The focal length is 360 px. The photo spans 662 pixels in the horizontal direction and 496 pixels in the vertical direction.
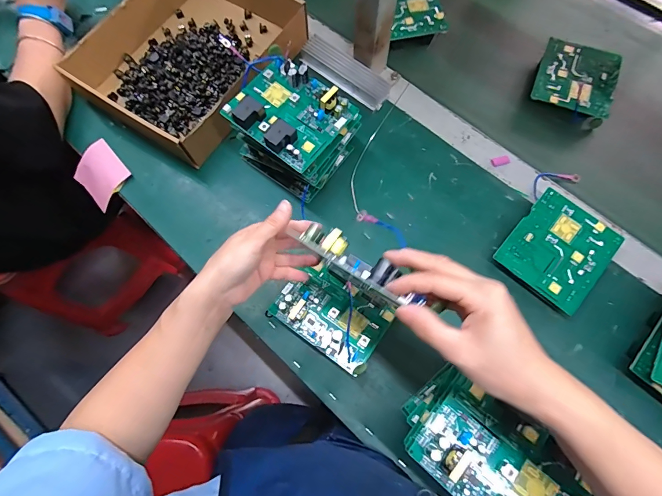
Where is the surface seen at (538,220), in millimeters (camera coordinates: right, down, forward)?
(274, -36, 473)

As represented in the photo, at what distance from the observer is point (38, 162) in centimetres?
56.2

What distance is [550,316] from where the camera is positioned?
458mm

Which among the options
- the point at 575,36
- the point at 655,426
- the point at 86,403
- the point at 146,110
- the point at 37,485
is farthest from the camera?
the point at 575,36

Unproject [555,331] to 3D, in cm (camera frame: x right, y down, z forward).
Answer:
(28.4, 10.6, 45.5)

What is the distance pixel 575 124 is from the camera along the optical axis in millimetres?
550

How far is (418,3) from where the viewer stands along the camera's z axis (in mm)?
610

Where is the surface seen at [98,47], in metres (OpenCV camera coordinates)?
(-0.359, -0.309, 0.555)

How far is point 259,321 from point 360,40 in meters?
0.422

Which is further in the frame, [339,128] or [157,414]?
[339,128]

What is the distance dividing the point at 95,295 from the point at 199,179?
986mm

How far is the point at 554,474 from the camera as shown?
299mm

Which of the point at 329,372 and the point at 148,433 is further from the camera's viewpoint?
the point at 329,372

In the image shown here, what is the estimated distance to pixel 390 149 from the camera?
54.1 cm

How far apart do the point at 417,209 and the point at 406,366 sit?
215mm

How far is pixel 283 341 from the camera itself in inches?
18.02

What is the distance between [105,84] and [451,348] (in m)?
0.667

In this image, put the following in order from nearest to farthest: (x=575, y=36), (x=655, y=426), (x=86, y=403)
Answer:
1. (x=86, y=403)
2. (x=655, y=426)
3. (x=575, y=36)

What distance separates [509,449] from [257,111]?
1.402 ft

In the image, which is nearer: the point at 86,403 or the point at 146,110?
the point at 86,403

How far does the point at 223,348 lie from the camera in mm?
1129

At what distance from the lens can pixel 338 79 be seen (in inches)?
22.11

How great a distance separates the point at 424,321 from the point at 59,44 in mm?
716
